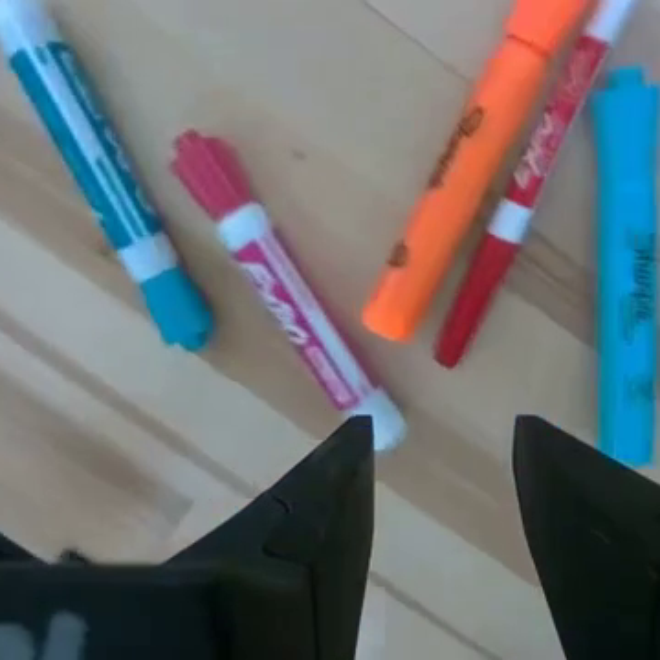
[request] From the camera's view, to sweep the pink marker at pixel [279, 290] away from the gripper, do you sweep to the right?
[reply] No
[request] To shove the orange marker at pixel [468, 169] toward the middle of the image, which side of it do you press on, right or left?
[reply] Right
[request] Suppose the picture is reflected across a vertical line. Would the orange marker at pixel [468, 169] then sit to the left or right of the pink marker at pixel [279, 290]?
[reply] Left
